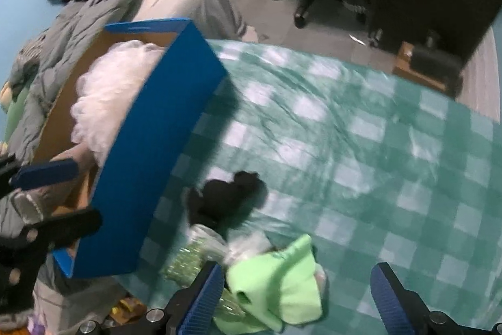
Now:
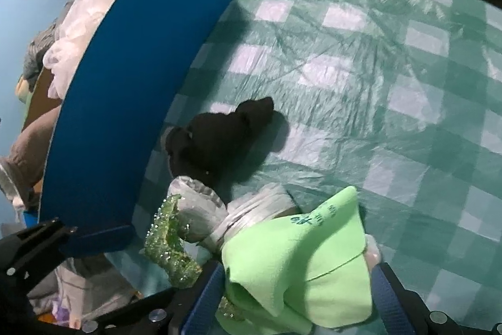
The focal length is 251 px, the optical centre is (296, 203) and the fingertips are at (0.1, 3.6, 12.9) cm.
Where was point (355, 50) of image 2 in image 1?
[316, 137]
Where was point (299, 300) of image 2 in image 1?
[276, 305]
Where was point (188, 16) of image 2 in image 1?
[192, 89]
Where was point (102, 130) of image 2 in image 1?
[127, 180]
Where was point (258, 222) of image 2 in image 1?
[251, 257]
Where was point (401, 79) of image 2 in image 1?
[345, 160]
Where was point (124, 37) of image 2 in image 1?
[146, 109]
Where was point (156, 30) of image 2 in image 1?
[169, 102]
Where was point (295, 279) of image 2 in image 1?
[274, 290]
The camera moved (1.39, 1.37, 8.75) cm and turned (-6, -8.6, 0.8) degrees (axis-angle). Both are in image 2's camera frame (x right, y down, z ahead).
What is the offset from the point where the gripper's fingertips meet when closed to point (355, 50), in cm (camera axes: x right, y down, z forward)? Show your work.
In image 1: (316, 137)
Lens distortion: too large to triangulate
Estimated depth ≈ 15.1 cm
Right of the camera ≈ 4.2 cm
Down from the camera ≈ -10.8 cm
Offset = (right, down, depth) − fingertips = (4.2, -10.8, 15.1) − (0.1, 3.6, 12.9) = (4.1, -14.4, 2.2) cm
Between the fingers? no
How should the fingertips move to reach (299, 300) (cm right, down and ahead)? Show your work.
In image 1: (276, 305)
Lens distortion: too large to triangulate
Estimated depth ≈ 13.7 cm
Right of the camera ≈ 0.2 cm
Down from the camera ≈ 5.6 cm
Offset = (right, down, depth) − fingertips = (0.2, 5.6, 13.7) − (0.1, 3.6, 12.9) = (0.1, 2.0, 0.8) cm
Between the fingers? no
